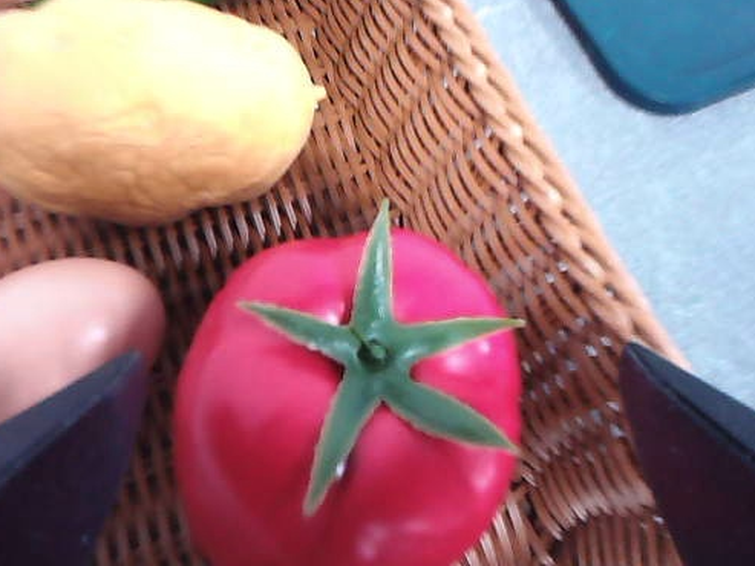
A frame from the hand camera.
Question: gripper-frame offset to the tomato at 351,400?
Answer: left 0.3 inches, down 0.5 inches, forward 0.2 inches

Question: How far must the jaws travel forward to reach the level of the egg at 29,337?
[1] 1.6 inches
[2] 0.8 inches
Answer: 1

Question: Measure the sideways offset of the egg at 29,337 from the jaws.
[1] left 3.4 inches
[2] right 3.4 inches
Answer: 1

